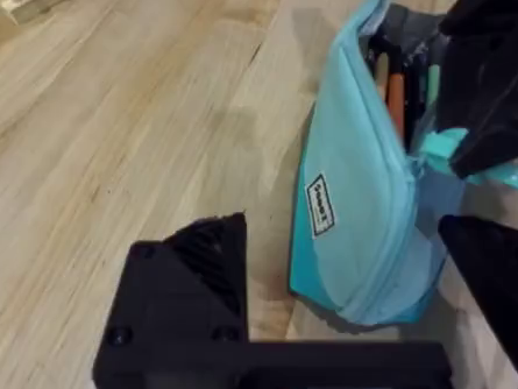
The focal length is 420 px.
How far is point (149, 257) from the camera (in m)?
0.156
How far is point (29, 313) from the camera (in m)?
0.240
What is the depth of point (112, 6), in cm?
37.9
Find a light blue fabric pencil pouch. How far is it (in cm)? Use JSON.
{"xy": [376, 192], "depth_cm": 19.6}
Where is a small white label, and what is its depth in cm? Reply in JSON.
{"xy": [317, 192], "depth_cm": 24.1}
